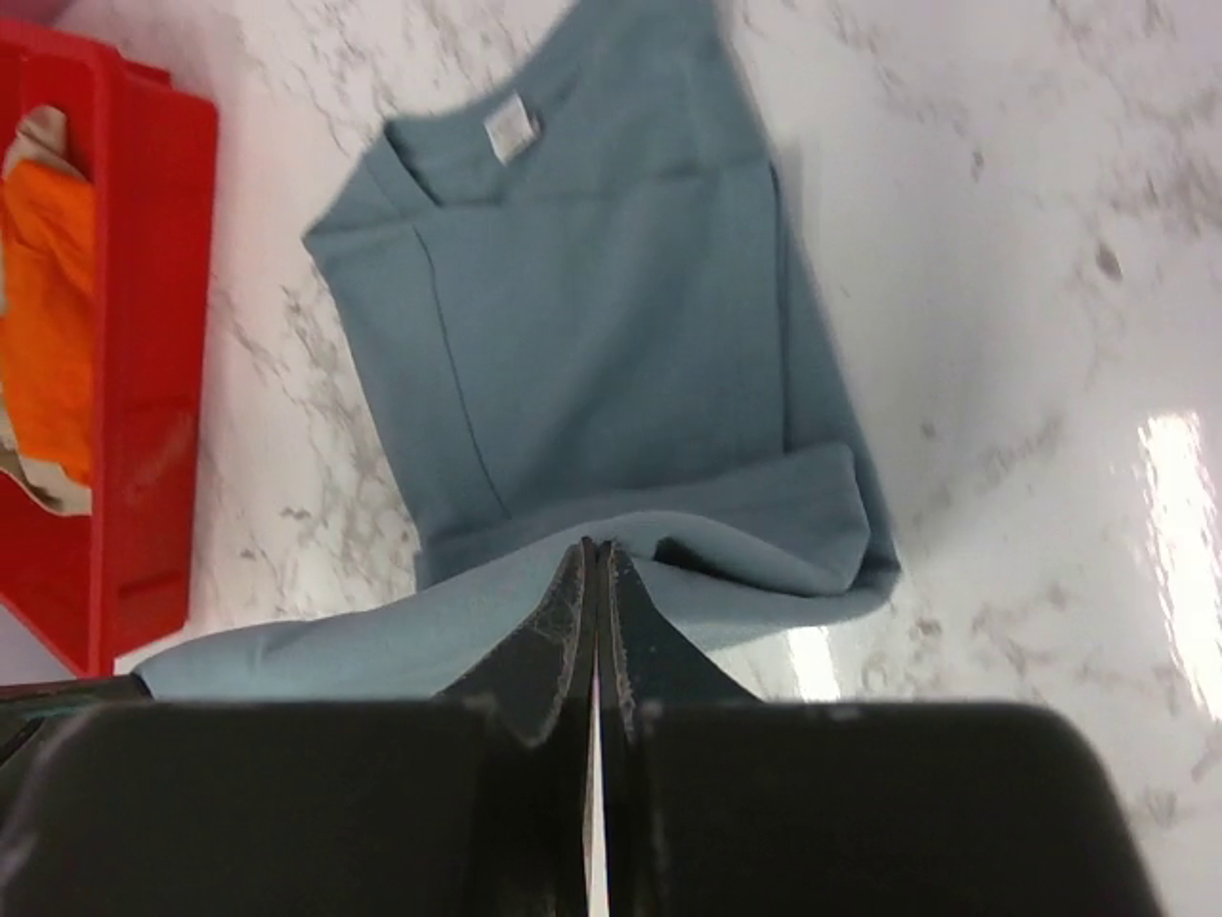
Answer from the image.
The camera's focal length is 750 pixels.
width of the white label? The white label: about 2.2 centimeters.
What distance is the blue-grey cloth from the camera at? The blue-grey cloth sits about 34.8 centimeters away.
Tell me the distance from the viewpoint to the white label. Depth: 35.7 centimeters.
